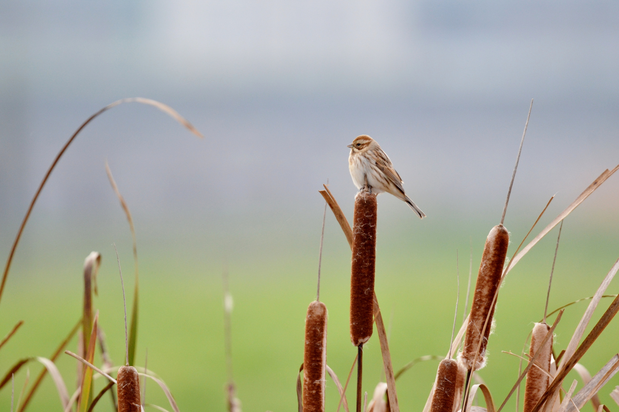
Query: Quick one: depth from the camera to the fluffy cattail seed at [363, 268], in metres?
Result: The camera is separated from the fluffy cattail seed at [363, 268] by 0.907 metres.
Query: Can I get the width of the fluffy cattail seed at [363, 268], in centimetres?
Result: The physical width of the fluffy cattail seed at [363, 268] comes out to 3.1 centimetres.
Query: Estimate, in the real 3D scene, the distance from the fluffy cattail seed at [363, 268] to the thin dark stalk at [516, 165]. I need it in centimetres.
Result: The segment joining the fluffy cattail seed at [363, 268] and the thin dark stalk at [516, 165] has a length of 25.0 centimetres.
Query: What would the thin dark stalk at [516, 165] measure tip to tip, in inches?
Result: The object referred to as the thin dark stalk at [516, 165] is roughly 6.3 inches long.
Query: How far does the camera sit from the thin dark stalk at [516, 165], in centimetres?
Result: The distance from the camera to the thin dark stalk at [516, 165] is 79.5 centimetres.
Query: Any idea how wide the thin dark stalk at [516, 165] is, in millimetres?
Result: For the thin dark stalk at [516, 165], the width is 3 millimetres.
